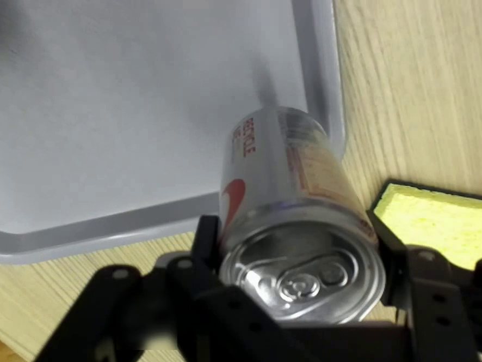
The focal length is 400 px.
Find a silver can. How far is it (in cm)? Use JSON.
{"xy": [302, 259], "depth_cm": 13.3}
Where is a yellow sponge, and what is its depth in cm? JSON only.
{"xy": [476, 228], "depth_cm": 28.4}
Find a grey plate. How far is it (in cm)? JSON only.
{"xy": [50, 157], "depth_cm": 27.9}
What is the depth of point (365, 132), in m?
0.265
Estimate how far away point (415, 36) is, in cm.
23.0
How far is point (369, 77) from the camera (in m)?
0.244
